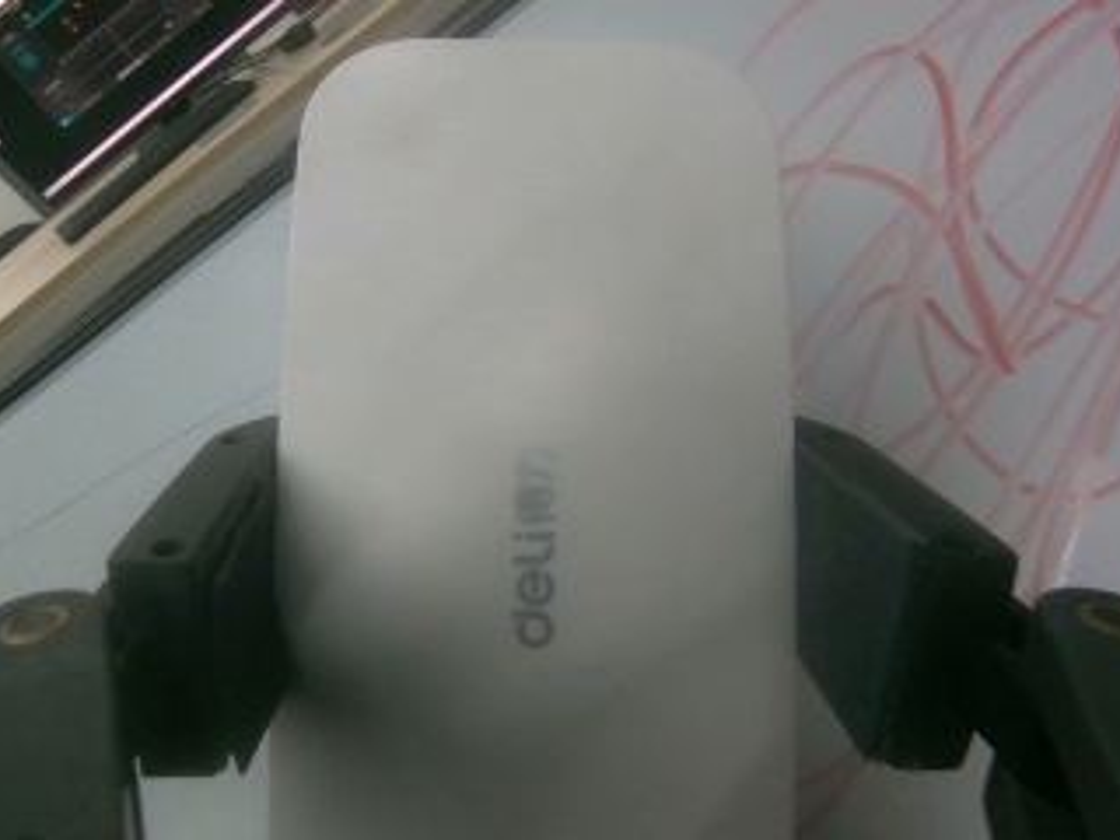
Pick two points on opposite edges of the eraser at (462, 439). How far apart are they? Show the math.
Actual span ~ 5.9 cm
Opposite edges: (281, 439), (792, 439)
Span in the image = 792 - 281 = 511 px
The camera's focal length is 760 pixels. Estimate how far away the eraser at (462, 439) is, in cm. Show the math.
Depth = focal length * actual span / span in the image = 760 * 5.9 / 511 = 8.8 cm
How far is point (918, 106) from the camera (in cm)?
12.2
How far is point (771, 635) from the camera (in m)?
0.086
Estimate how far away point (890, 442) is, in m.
0.118
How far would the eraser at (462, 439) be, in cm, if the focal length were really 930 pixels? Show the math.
Depth = focal length * actual span / span in the image = 930 * 5.9 / 511 = 10.7 cm
